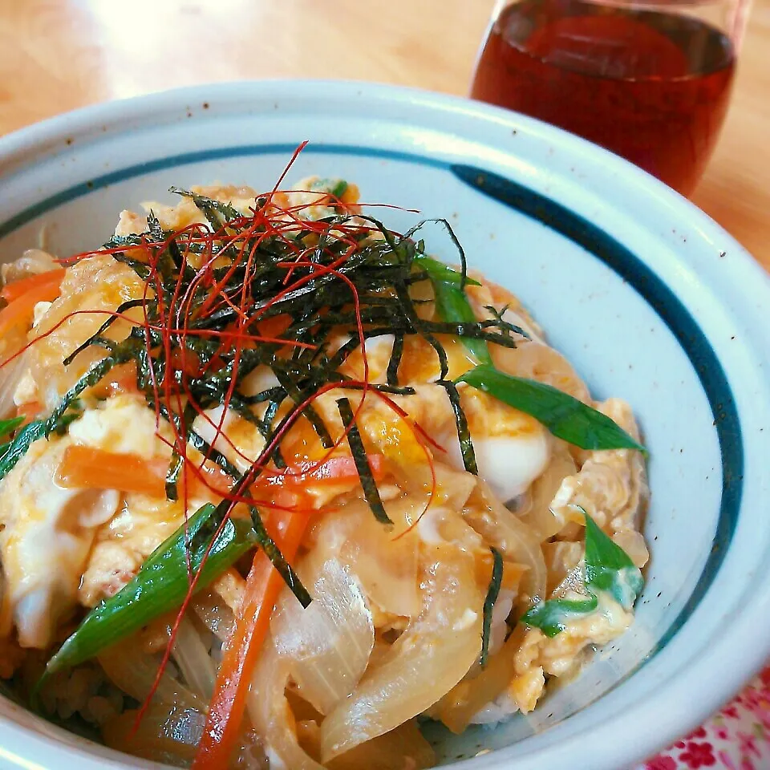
What's the as-the-crow-flies distance from the sliced onion at pixel x=415, y=655 to the carrot strip at pixel x=200, y=482? Reply in plain English. -> Roughly 52 millimeters in a straight line.
How much distance lies between the surface at x=469, y=513 and the green onion piece at pixel x=157, y=585, point to point? Reply in plain English. -> Estimated: 61 millimeters.
Could you estimate how far the surface at x=469, y=513 is from the camera? Reply in plain English. -> Maybe 217 millimeters.
How far does the carrot strip at pixel x=200, y=482 lie from the point of view of this shot? Reply in plain English. -> I'd say 210 millimeters.
What distance is the green onion piece at pixel x=157, y=585 from the camera at? Reply in plain English. -> Maybe 205 millimeters.
Please report the distance between the lens and the sliced onion at pixel x=415, y=655. Reply in plain English. -> It's roughly 204 millimeters from the lens.
Where along the depth axis is the surface at x=322, y=298, counting from the camera? Reply in plain English. -> The camera is 226 millimeters from the surface at x=322, y=298.
closest to cam between the surface at x=525, y=234 and the surface at x=160, y=629? Reply in plain English. -> The surface at x=160, y=629 sits closer.
